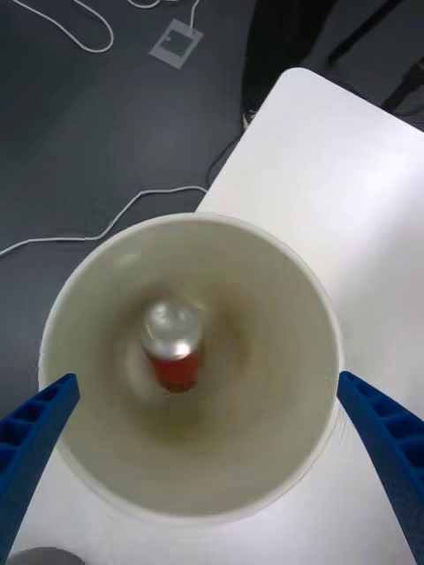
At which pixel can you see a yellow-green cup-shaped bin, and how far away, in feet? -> 292,441, 0.8 ft
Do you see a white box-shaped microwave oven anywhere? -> No.
